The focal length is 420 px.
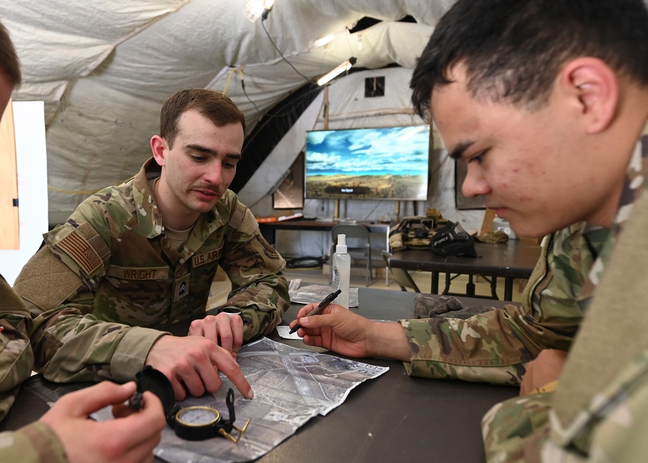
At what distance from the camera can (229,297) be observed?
1.39 m

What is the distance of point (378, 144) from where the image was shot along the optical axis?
5637mm

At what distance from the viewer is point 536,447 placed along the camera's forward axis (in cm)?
44

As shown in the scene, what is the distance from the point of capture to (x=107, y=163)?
400 centimetres

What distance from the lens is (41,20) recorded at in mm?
2891

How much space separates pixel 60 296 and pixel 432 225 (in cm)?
222

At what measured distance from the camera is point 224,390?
0.72 meters

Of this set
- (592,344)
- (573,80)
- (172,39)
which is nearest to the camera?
(592,344)

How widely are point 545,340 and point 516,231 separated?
0.30 metres

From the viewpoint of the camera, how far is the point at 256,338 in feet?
3.37

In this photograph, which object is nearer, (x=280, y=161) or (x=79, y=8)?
(x=79, y=8)

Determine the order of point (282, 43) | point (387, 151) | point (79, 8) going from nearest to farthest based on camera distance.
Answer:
point (79, 8) < point (282, 43) < point (387, 151)

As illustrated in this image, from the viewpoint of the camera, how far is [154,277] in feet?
4.56

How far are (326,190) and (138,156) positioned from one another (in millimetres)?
2622

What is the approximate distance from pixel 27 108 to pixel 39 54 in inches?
19.7

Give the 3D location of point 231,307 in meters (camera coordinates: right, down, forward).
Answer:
(-0.25, 0.21, 1.14)

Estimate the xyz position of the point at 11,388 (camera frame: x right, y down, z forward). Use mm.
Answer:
(-528, 265, 707)

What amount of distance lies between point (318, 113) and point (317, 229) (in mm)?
2124

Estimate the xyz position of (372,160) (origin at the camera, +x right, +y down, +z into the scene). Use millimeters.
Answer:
(667, -967, 5703)

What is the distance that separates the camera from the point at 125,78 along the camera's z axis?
3.62 m

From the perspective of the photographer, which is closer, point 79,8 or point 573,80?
point 573,80

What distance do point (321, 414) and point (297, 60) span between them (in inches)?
187

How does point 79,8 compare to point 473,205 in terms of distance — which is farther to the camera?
point 473,205
